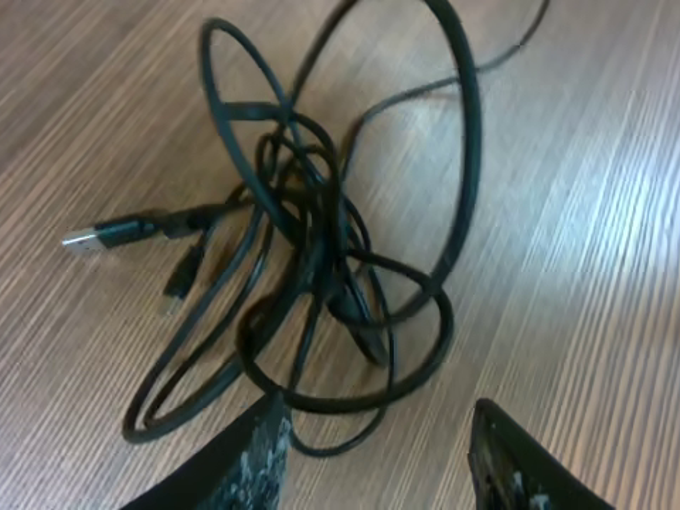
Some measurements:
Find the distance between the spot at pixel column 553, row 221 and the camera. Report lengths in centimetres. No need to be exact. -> 27 cm.
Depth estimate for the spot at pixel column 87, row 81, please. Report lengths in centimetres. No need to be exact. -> 22 cm.
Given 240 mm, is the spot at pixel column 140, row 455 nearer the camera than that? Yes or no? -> Yes.
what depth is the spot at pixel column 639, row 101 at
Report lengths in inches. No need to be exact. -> 12 in.
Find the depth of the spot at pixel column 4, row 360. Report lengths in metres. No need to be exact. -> 0.19 m.
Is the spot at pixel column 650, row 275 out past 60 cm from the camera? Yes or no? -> No.
